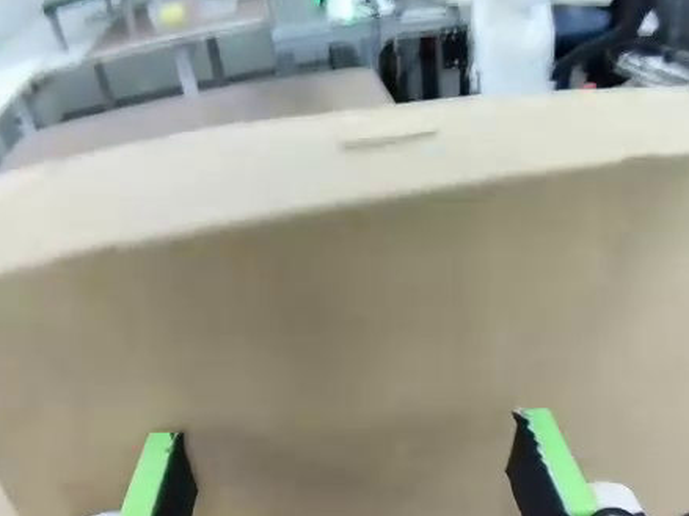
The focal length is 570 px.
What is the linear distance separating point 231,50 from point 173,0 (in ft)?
1.279

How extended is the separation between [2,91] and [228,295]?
1.352 m

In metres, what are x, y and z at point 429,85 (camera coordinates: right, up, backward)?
(0.321, 0.650, -2.064)

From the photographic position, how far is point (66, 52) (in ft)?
5.086

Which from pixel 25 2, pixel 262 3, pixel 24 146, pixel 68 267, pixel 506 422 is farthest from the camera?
pixel 25 2

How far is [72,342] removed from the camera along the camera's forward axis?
0.104 meters

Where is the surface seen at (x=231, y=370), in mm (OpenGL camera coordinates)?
(-23, -23, -113)

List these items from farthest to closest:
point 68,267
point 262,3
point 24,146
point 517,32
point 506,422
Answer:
point 262,3
point 24,146
point 517,32
point 506,422
point 68,267

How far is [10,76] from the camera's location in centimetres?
123.5

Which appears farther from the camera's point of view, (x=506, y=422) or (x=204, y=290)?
(x=506, y=422)

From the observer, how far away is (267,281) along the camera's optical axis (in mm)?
110

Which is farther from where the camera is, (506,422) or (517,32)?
(517,32)

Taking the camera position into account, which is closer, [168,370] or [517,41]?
[168,370]

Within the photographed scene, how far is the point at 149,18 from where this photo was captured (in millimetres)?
1681

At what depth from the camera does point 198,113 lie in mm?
788

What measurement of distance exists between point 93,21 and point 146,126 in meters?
1.450

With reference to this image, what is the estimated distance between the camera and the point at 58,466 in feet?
0.369

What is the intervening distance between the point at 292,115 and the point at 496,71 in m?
0.284

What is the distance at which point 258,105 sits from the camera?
31.19 inches

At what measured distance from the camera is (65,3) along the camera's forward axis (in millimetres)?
1535

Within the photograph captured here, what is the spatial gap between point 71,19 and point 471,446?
2302mm

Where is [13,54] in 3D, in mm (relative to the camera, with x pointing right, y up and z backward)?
(-1188, 760, -1733)
